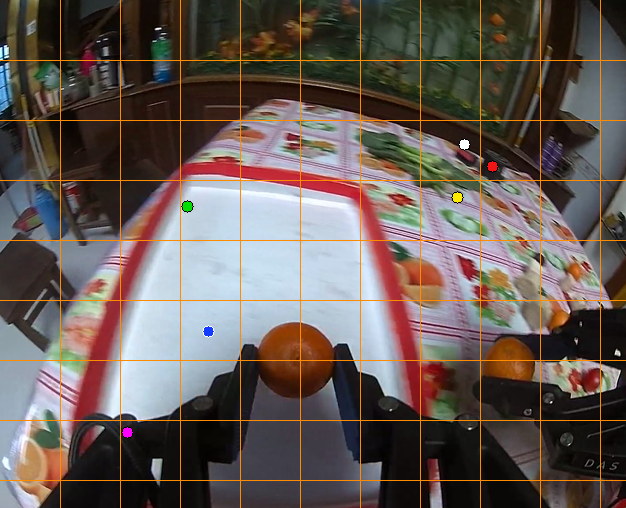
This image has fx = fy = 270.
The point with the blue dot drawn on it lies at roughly 17.0 centimetres from the camera.
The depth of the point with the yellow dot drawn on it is 40.0 centimetres.
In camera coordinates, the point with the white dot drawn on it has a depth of 119.2 centimetres.
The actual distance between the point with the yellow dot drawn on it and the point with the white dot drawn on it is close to 109.3 centimetres.
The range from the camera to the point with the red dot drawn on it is 50.9 centimetres.
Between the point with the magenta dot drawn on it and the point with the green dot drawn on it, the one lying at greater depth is the point with the green dot drawn on it.
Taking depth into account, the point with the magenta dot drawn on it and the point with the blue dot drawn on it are 12.0 centimetres apart.
